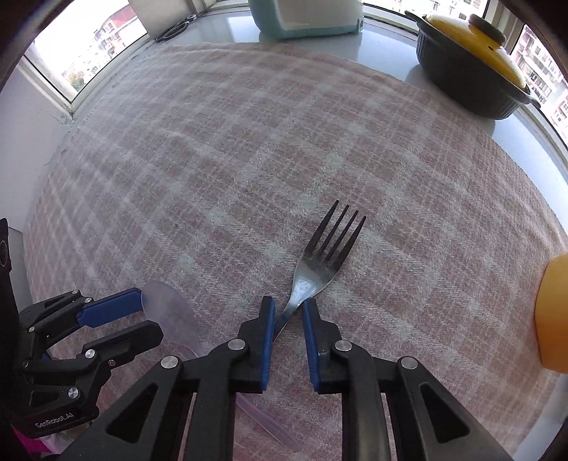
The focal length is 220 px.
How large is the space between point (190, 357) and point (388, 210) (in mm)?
166

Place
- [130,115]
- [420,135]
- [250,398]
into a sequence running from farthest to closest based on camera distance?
[130,115] → [420,135] → [250,398]

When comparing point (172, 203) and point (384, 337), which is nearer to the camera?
point (384, 337)

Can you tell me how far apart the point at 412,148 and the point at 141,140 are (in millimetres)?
259

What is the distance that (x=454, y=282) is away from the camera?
4.57 inches

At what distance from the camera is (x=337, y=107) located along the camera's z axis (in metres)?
0.154

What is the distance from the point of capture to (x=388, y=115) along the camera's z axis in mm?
148

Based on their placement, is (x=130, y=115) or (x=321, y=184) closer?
(x=321, y=184)

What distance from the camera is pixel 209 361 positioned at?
68 mm

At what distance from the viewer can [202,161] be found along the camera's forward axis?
6.15 inches

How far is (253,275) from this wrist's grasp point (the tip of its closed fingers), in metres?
0.029

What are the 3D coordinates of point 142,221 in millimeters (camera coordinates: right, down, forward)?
(-120, -21, 152)

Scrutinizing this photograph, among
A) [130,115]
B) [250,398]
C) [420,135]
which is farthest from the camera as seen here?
[130,115]

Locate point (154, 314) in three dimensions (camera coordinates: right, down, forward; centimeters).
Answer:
(-9.6, 4.9, 13.3)

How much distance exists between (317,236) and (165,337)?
0.127m

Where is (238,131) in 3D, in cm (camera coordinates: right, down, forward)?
(-3.9, -9.5, 15.9)

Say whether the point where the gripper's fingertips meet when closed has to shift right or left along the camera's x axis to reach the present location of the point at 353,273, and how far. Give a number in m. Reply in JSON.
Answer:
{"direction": "right", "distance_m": 0.039}

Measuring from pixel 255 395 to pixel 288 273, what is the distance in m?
0.083

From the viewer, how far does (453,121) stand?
14.1 centimetres

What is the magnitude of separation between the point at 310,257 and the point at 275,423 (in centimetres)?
11.5

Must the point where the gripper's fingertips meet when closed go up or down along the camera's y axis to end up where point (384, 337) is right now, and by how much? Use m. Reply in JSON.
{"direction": "down", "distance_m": 0.019}

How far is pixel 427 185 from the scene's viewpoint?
132 mm

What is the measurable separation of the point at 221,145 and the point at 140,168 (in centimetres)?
8.8

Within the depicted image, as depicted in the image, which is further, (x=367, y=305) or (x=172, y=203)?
(x=172, y=203)

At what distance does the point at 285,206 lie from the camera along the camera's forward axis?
14.0cm

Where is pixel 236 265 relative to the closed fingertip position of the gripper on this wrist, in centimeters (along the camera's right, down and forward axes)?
(-3.3, -2.5, 0.6)

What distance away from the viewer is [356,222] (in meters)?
0.132
